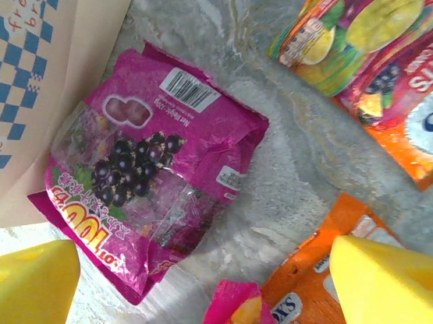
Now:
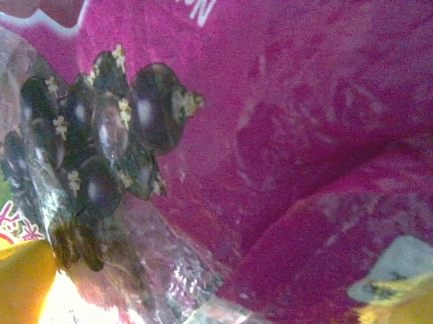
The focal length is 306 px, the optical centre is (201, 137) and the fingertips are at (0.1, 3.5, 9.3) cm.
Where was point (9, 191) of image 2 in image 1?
[91, 185]
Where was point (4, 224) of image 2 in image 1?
[84, 200]
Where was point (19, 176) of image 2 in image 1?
[98, 178]
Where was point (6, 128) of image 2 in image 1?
[100, 158]
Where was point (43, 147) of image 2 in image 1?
[126, 162]
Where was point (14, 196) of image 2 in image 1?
[92, 187]
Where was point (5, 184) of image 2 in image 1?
[90, 182]
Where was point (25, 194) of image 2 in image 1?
[98, 186]
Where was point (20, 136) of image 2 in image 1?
[107, 160]
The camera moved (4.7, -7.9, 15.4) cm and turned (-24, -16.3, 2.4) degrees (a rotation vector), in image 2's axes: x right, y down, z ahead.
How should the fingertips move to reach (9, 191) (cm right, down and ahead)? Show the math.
In image 1: (91, 185)
Lens distortion: small
Without the rotation = (91, 185) rotated by (24, 16.3, -2.4) degrees = (182, 57)
Shift in x = 182 - 9 = 173 px
Pixels from centre = 182 - 201 = -19 px
Depth = (focal length * move right - pixels from centre * move ahead) / shift = (306 * 4.7 - (-19) * 15.4) / 173 = (1438.2 - (-292.6)) / 173 = 1730.8 / 173 = 10.0 cm
Right of the camera = (x - centre x) * depth / focal length = (9 - 201) * 10.0 / 306 = -6.3 cm
Down from the camera = (y - centre y) * depth / focal length = (191 - 137) * 10.0 / 306 = 1.8 cm
Offset = (right, down, depth) - fingertips = (-6.3, 1.8, 10.0) - (0.1, 3.5, 9.3) = (-6.4, -1.7, 0.7) cm
Between the fingers? no
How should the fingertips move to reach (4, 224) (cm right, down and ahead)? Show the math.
In image 1: (84, 200)
Lens distortion: small
Without the rotation = (84, 200) rotated by (24, 16.3, -2.4) degrees = (177, 72)
Shift in x = 177 - 4 = 173 px
Pixels from centre = 177 - 201 = -24 px
Depth = (focal length * move right - pixels from centre * move ahead) / shift = (306 * 4.7 - (-24) * 15.4) / 173 = (1438.2 - (-369.6)) / 173 = 1807.8 / 173 = 10.4 cm
Right of the camera = (x - centre x) * depth / focal length = (4 - 201) * 10.4 / 306 = -6.7 cm
Down from the camera = (y - centre y) * depth / focal length = (224 - 137) * 10.4 / 306 = 3.0 cm
Offset = (right, down, depth) - fingertips = (-6.7, 3.0, 10.4) - (0.1, 3.5, 9.3) = (-6.8, -0.5, 1.1) cm
Between the fingers? no
